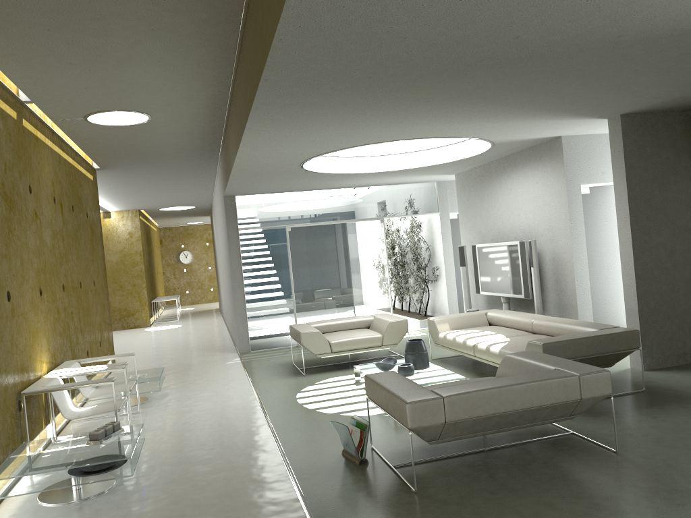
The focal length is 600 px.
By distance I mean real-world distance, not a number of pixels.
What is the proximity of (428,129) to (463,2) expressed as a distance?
10.3 feet

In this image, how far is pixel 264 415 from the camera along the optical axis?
19.6 ft

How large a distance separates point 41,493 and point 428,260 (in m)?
8.63

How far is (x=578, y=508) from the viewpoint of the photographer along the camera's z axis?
10.9 feet

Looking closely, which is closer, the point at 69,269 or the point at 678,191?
the point at 678,191

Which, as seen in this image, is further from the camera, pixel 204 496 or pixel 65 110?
pixel 65 110

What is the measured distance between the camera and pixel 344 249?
35.0ft

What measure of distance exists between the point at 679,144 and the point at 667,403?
292 cm

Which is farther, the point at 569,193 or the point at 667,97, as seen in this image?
the point at 569,193

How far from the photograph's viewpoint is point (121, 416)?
651cm

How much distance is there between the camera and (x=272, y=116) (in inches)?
191

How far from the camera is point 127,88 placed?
18.7 feet

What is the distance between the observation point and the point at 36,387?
4999 mm

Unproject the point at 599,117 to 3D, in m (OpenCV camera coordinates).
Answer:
(2.68, -1.49, 6.32)

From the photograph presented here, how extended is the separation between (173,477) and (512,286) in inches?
214

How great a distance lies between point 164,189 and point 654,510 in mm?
11686

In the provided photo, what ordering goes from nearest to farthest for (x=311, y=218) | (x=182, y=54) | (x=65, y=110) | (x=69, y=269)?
(x=182, y=54) → (x=65, y=110) → (x=69, y=269) → (x=311, y=218)

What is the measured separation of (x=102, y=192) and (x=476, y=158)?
26.6 feet

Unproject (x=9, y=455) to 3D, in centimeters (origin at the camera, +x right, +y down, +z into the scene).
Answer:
(-254, 148, 451)

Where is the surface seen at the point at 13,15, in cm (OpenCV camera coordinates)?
(-217, -160, 392)

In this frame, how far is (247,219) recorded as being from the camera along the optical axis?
1031 cm

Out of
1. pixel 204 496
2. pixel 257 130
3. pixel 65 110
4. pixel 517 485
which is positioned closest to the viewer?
pixel 517 485

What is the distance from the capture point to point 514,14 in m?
3.15
